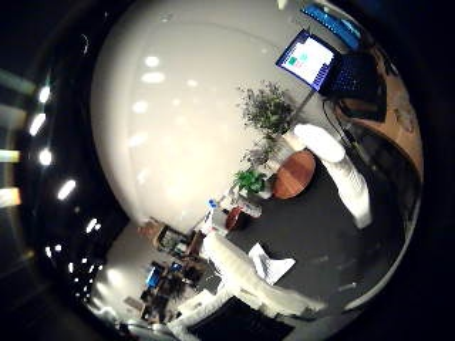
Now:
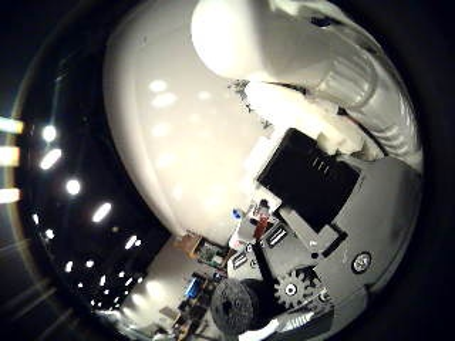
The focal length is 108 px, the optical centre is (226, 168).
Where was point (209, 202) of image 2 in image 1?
[182, 191]
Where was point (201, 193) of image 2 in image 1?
[176, 182]
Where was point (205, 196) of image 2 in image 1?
[179, 185]
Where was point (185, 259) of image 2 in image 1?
[144, 247]
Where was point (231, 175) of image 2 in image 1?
[210, 170]
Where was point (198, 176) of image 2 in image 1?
[177, 166]
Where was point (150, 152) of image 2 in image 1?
[129, 132]
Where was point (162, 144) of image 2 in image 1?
[147, 127]
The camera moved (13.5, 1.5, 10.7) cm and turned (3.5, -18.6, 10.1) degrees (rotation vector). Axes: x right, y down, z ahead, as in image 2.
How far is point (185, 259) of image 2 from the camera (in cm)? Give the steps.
In image 1: (144, 247)
Lens distortion: too large to triangulate
Depth ≈ 446.8 cm
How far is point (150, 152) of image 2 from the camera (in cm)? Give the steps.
In image 1: (129, 132)
Lens distortion: too large to triangulate
Depth ≈ 115.2 cm
